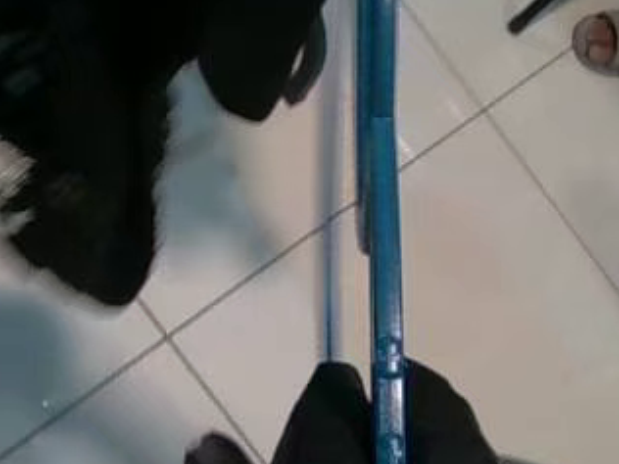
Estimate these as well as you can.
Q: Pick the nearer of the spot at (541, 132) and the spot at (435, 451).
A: the spot at (435, 451)
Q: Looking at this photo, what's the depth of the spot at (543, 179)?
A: 1.097 m
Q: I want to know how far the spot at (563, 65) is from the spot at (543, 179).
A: 0.200 m
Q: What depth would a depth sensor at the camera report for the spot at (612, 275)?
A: 1.092 m
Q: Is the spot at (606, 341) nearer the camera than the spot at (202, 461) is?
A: no
